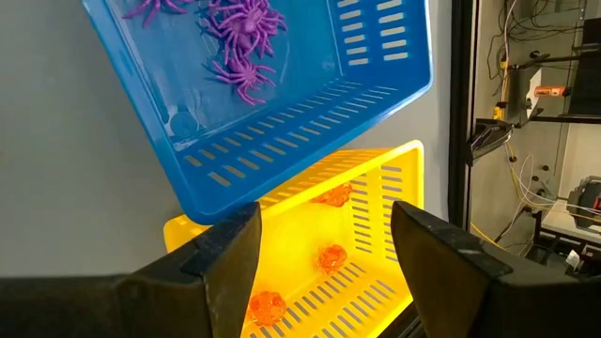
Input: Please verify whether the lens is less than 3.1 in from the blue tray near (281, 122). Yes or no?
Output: no
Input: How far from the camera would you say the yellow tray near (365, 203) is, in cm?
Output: 21.7 cm
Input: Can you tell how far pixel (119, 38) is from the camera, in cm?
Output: 7.3 cm
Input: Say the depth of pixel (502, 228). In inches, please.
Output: 123.5 in
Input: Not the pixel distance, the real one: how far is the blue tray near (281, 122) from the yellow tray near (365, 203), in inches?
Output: 3.8 in
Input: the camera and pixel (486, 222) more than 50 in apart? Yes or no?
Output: yes
